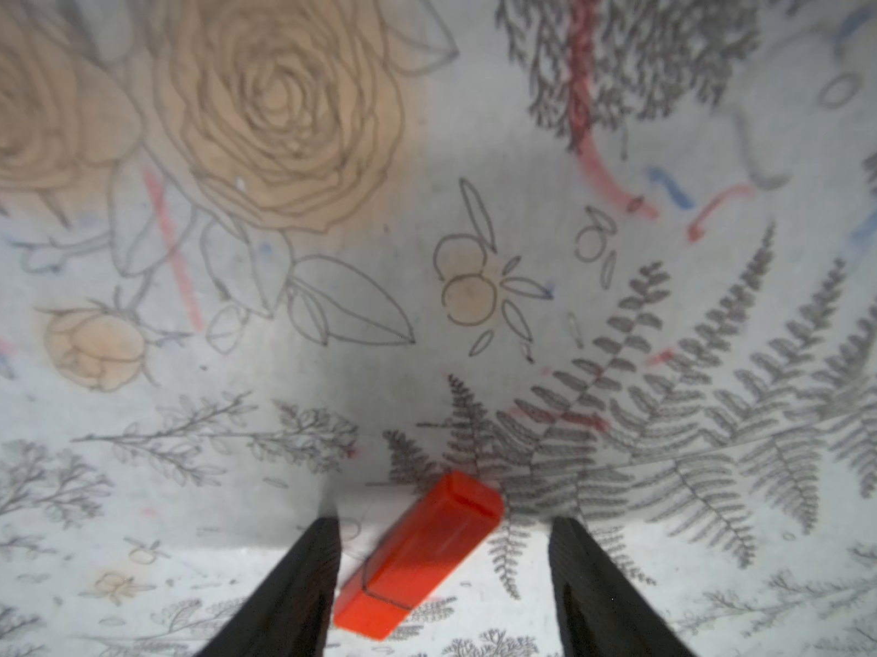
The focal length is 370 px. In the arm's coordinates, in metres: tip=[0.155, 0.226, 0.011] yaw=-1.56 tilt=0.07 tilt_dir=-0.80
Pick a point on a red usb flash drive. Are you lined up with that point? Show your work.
Red usb flash drive: pixel (448, 523)
Where the gripper would land: (447, 538)
Offset right in the picture ≈ -0.001 m
Offset up in the picture ≈ 0.009 m
Picture right, in the arm's axes = (cos(yaw), sin(yaw)) = (cos(-1.56), sin(-1.56)) = (0.011, -1.000)
Picture up, in the arm's axes = (-sin(yaw), cos(yaw)) = (1.000, 0.011)
Move = offset right · picture right + offset up · picture up = -0.001 · (0.011, -1.000) + 0.009 · (1.000, 0.011) = (0.009, 0.001) m
New position = tip + move = (0.155, 0.226) + (0.009, 0.001) = (0.164, 0.227) m
Length of the move = √(0.009² + 0.001²) = 0.009 m
Lined up (within 0.02 m)? 0.009 < 0.02, so yes
